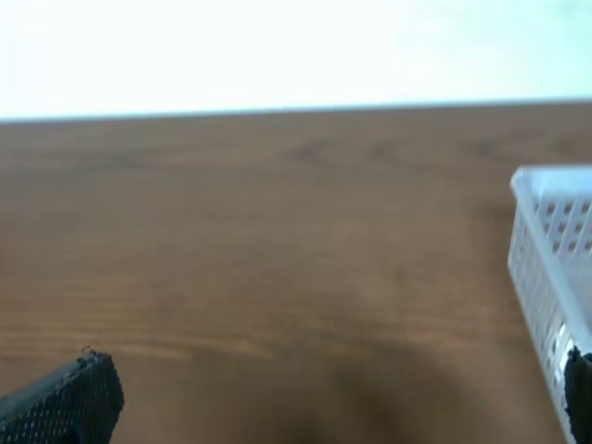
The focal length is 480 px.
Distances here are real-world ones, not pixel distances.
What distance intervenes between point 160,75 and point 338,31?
8.92 inches

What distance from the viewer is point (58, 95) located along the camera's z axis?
0.63 m

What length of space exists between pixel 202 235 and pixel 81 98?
0.31 metres

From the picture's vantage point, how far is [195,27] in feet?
1.82

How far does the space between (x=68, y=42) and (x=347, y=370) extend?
0.50 meters

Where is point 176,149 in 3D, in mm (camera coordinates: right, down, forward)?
(-138, -85, 571)

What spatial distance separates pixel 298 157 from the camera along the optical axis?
21.16 inches

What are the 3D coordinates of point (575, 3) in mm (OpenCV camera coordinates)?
(304, -239, 491)

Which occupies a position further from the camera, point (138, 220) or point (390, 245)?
point (138, 220)

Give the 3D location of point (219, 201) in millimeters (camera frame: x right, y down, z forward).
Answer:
(-77, -21, 493)

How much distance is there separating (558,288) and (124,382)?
0.967 feet

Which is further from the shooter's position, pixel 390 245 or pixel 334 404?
pixel 390 245

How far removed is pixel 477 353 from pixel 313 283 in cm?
13.9

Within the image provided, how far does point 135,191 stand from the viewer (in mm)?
519

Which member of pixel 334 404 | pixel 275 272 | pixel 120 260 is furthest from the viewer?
pixel 120 260

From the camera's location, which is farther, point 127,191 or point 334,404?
point 127,191

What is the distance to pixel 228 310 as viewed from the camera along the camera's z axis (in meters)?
0.39

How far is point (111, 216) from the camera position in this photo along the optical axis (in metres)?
0.49

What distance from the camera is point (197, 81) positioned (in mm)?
602

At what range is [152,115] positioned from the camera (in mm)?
636

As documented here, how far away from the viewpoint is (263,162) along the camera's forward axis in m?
0.53

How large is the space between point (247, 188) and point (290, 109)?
0.16 m

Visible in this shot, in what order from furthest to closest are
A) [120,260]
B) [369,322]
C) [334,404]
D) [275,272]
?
1. [120,260]
2. [275,272]
3. [369,322]
4. [334,404]
